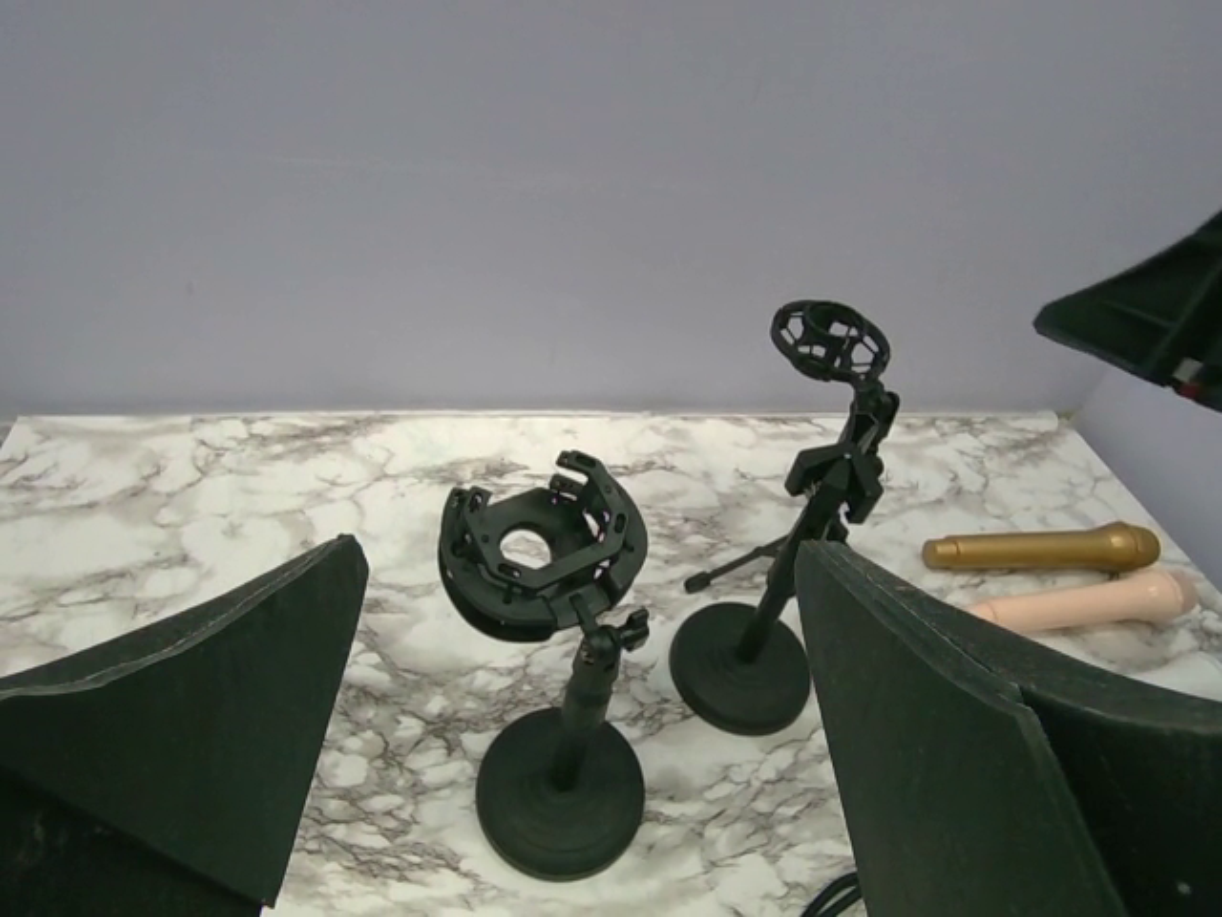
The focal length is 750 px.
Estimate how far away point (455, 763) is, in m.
0.49
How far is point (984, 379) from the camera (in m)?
0.86
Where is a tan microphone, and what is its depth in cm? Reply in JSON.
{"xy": [1114, 549], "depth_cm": 69.5}
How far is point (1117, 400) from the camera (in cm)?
87.9
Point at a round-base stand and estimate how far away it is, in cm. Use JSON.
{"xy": [749, 698], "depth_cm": 54.6}
